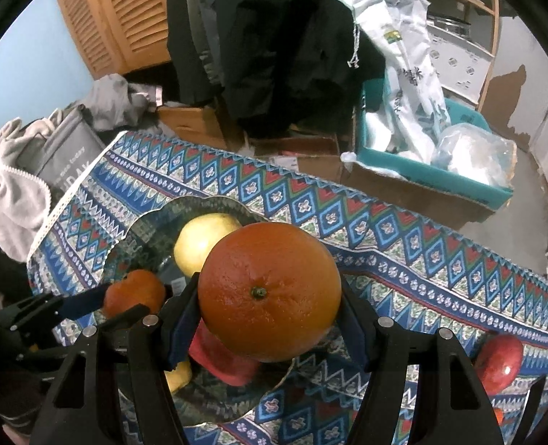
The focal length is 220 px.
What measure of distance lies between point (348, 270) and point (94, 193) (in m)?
0.457

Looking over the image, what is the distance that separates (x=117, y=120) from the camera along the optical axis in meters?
0.583

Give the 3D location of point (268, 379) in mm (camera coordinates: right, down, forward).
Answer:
(-4, 124, 144)

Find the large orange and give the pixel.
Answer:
[268,297]

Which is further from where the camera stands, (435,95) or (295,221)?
(435,95)

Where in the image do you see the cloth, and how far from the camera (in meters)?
(422, 248), 0.204 meters

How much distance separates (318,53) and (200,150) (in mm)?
329

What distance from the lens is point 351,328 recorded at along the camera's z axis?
78mm

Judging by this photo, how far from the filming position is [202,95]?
49.2cm

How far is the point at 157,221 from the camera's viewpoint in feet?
0.859

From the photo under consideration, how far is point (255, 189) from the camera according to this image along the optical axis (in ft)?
0.927

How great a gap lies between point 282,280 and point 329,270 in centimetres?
2.2

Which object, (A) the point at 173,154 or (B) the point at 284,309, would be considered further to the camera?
(A) the point at 173,154

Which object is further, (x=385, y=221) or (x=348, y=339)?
(x=385, y=221)

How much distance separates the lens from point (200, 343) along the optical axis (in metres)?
0.148

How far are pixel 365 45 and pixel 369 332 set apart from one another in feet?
1.449

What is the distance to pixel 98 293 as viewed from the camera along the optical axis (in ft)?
0.438

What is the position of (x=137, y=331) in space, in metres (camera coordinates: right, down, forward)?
(-0.049, 0.040, 0.062)

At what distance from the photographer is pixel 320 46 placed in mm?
353
